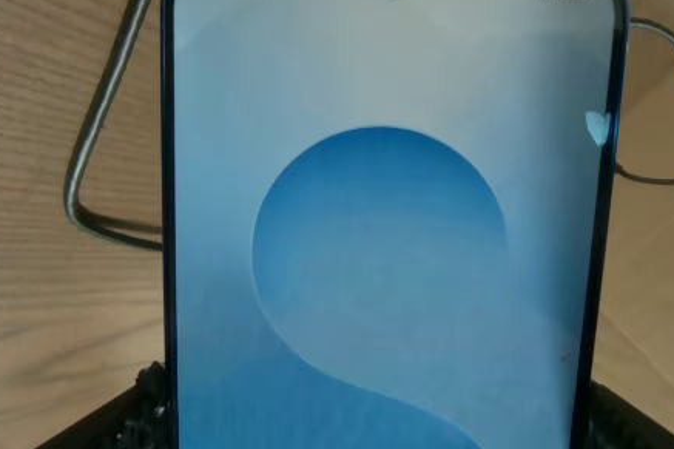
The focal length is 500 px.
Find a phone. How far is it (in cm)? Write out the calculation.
Position in the image: (392, 87)
Edge pixels: (165, 233), (605, 233)
Size in the image = 605 - 165 = 440 px
Physical size ≈ 7.4 cm
Distance from the camera = focal length * physical size / size in the image = 500 * 7.4 / 440 = 8.4 cm
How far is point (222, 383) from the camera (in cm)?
8.9
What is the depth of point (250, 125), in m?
0.082
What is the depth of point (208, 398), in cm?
8.9
